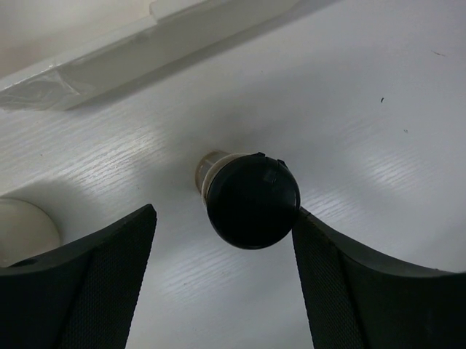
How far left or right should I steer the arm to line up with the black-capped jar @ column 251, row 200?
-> right: 1.4 cm
